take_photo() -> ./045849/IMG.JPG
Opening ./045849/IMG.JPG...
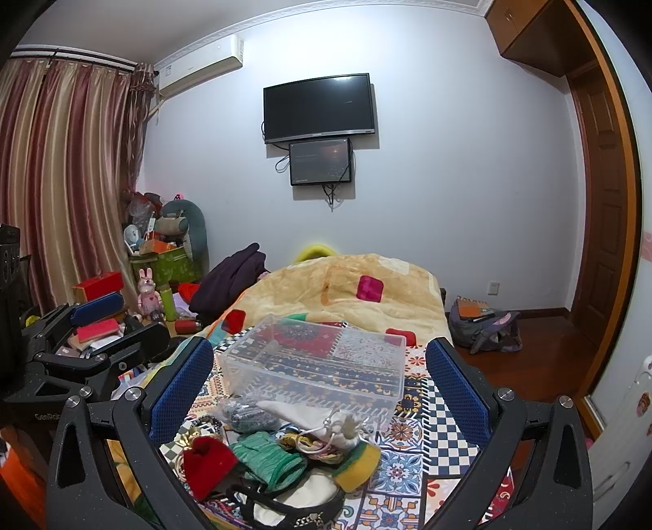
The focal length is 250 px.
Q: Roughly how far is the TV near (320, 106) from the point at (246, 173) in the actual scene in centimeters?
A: ~70.1 cm
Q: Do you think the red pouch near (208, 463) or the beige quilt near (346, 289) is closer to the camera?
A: the red pouch
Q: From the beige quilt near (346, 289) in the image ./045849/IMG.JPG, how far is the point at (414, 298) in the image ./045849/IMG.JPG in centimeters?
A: ~23.0 cm
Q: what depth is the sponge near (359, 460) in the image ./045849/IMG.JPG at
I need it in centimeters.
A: ~19.9 cm
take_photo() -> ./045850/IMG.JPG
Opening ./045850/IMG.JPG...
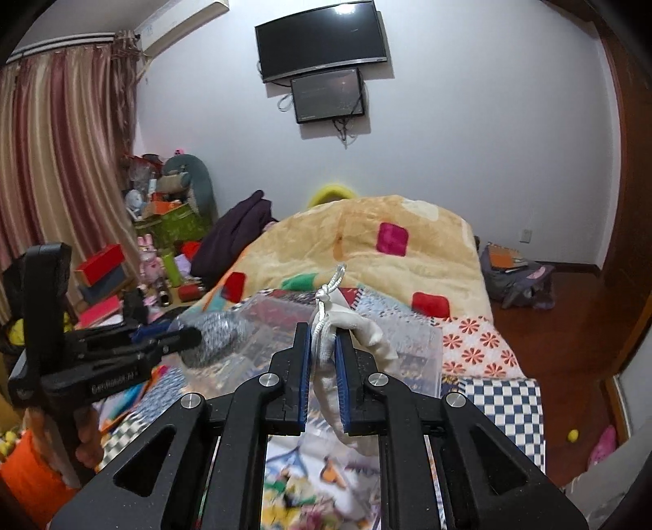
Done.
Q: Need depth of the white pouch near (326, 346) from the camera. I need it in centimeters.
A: ~10.9 cm
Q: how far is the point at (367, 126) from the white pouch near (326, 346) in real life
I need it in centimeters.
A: ~141.8 cm
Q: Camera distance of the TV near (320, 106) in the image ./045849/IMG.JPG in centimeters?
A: ~135.0 cm
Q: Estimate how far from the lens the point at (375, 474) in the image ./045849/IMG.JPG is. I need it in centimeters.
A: ~21.7 cm
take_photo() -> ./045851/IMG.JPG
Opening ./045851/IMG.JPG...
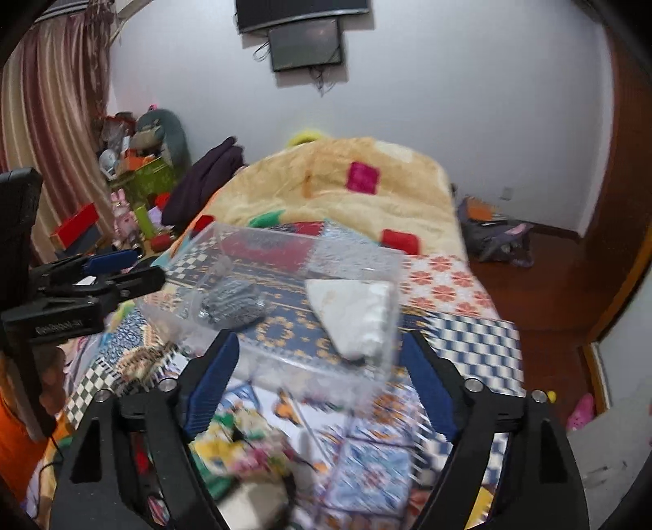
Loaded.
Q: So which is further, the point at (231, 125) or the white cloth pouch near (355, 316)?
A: the point at (231, 125)
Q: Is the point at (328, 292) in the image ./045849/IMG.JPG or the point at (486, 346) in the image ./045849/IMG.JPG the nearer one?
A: the point at (328, 292) in the image ./045849/IMG.JPG
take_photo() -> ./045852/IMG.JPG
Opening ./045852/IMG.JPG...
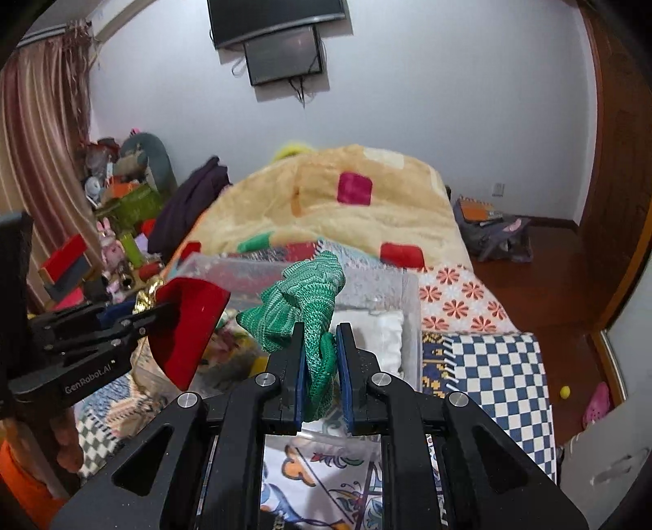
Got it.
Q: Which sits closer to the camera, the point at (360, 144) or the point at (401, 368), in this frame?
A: the point at (401, 368)
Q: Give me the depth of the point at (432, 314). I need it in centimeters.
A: ~33.5 cm
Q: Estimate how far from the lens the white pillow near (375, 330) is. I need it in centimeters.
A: ~21.0 cm
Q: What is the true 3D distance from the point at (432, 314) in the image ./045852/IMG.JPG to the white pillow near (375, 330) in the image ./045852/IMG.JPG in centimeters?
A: ~17.1 cm
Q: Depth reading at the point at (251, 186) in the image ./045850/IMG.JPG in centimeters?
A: ~162.0 cm
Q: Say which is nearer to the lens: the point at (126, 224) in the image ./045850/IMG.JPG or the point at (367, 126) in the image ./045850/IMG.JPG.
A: the point at (367, 126) in the image ./045850/IMG.JPG
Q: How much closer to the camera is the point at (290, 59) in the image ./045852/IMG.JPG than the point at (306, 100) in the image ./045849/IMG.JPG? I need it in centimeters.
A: 41.7 cm
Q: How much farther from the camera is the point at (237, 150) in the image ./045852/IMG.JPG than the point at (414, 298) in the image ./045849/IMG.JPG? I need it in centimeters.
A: 57.9 cm
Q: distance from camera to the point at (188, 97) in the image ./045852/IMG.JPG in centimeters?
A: ~114.5 cm
